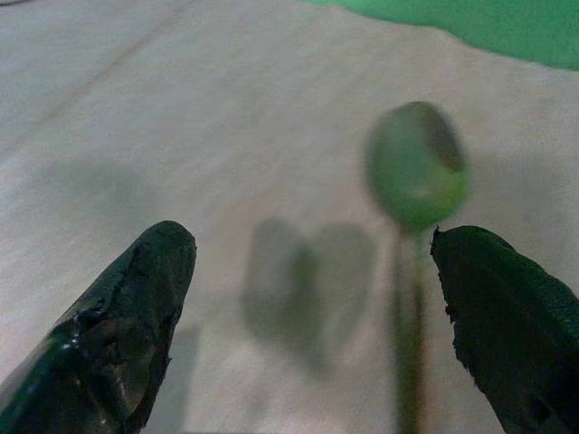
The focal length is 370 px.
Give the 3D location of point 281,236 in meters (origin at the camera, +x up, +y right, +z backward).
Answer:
(-0.010, -0.003, -0.163)

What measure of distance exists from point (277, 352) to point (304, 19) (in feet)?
0.696

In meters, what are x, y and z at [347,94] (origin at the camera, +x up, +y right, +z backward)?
(0.067, 0.033, -0.207)

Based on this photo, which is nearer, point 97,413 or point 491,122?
point 97,413

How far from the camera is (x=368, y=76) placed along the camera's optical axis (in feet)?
0.697

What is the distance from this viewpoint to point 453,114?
0.624 feet

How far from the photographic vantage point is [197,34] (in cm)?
24.9

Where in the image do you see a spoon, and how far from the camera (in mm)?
[415, 182], 169 mm

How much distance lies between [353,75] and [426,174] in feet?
0.264

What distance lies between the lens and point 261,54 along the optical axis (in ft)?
0.759

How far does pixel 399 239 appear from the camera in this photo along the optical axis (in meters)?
0.157

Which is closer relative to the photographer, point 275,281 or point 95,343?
point 95,343

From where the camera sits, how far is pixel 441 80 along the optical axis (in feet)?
0.673

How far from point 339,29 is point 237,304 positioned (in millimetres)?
187

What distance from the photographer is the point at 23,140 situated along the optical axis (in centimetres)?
21.1

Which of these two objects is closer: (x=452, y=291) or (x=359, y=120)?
(x=452, y=291)

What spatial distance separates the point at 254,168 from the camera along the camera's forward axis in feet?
0.606

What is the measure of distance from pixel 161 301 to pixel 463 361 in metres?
0.071
